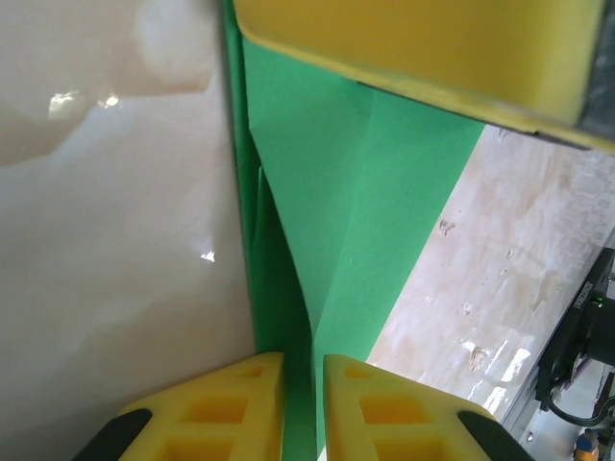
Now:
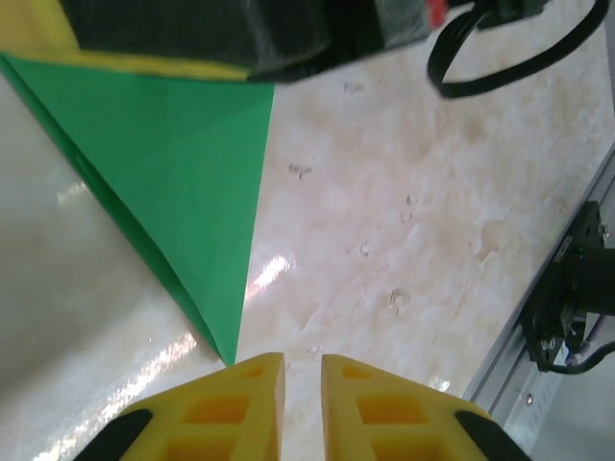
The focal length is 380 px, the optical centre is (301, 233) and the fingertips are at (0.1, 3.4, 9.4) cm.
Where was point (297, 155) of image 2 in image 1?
[450, 209]
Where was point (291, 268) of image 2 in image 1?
[415, 334]
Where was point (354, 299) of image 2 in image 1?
[448, 360]
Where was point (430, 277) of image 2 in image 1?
[501, 330]
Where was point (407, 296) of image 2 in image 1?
[485, 352]
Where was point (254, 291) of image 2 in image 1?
[383, 362]
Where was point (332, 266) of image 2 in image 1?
[442, 329]
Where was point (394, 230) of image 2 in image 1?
[492, 285]
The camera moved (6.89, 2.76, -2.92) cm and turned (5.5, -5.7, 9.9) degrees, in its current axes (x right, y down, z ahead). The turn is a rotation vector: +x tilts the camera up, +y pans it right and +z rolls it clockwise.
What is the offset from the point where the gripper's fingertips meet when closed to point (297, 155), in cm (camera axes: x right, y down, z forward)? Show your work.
In image 1: (450, 209)
Lens distortion: small
With the camera's turn undone = (450, 209) rotated by (-5.5, 5.7, -9.9) degrees = (491, 215)
Shift in x = 491 - 297 = 194 px
Pixels from centre = 491 - 301 = 190 px
Depth = (focal length * move right - pixels from centre * move ahead) / shift = (380 * 6.89 - 190 * (-2.92)) / 194 = (2618.2 - (-554.8)) / 194 = 3173 / 194 = 16.4 cm
Right of the camera = (x - centre x) * depth / focal length = (297 - 301) * 16.4 / 380 = -0.2 cm
Down from the camera = (y - centre y) * depth / focal length = (155 - 233) * 16.4 / 380 = -3.4 cm
From the fingertips = (right, down, depth) - fingertips = (-0.2, -3.4, 16.4) - (0.1, 3.4, 9.4) = (-0.3, -6.8, 7.0) cm
If I closed now, would that point be between the fingertips? no
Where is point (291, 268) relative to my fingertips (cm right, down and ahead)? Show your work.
In image 1: (415, 334)
Lens distortion: small
With the camera's turn undone = (415, 334) rotated by (-5.5, 5.7, -9.9) degrees = (482, 353)
Shift in x = 482 - 291 = 191 px
Pixels from centre = 482 - 301 = 181 px
Depth = (focal length * move right - pixels from centre * move ahead) / shift = (380 * 6.89 - 181 * (-2.92)) / 191 = (2618.2 - (-528.52)) / 191 = 3146.72 / 191 = 16.5 cm
Right of the camera = (x - centre x) * depth / focal length = (291 - 301) * 16.5 / 380 = -0.4 cm
Down from the camera = (y - centre y) * depth / focal length = (268 - 233) * 16.5 / 380 = 1.5 cm
From the fingertips = (right, down, depth) - fingertips = (-0.4, 1.5, 16.5) - (0.1, 3.4, 9.4) = (-0.5, -1.9, 7.1) cm
If I closed now, would that point be between the fingertips? no
